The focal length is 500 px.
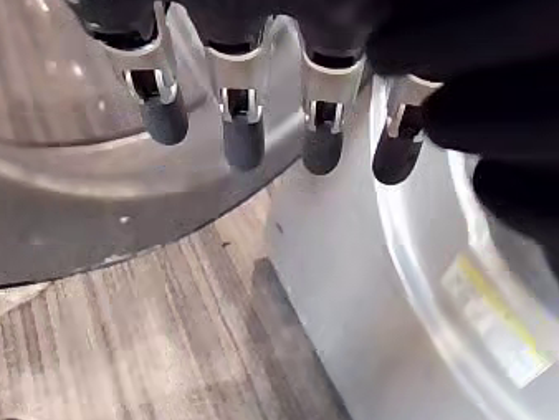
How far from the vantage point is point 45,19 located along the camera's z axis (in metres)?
0.17

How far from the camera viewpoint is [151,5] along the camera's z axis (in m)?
0.09

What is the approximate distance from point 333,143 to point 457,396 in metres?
0.33

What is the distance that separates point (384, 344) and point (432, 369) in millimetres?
73

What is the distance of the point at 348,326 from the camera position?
0.54 metres

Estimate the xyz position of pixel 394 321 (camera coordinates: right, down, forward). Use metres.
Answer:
(0.110, 0.107, 0.463)

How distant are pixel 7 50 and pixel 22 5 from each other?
1.4cm

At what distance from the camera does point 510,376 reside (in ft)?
1.12

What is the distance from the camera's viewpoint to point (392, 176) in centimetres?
16.5

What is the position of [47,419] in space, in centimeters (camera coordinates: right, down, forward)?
(-21.7, 19.8, 49.0)

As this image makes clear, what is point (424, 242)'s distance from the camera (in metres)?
0.39

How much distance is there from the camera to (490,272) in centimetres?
33.3

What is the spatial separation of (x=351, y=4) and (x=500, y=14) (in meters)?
0.02

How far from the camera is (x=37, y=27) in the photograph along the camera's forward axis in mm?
165

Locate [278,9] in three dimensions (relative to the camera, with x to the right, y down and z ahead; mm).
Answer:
(0, -28, 72)

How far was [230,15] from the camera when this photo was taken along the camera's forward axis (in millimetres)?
77
